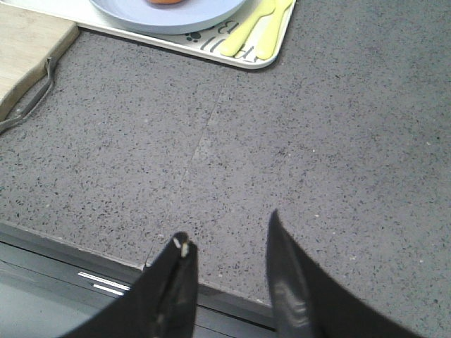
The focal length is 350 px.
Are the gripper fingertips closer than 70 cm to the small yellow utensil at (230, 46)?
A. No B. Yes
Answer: B
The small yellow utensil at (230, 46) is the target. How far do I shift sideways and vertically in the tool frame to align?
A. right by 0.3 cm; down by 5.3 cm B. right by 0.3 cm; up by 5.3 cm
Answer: B
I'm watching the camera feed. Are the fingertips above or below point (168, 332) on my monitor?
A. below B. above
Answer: B
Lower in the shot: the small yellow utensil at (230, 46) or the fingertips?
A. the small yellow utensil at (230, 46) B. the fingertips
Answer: B
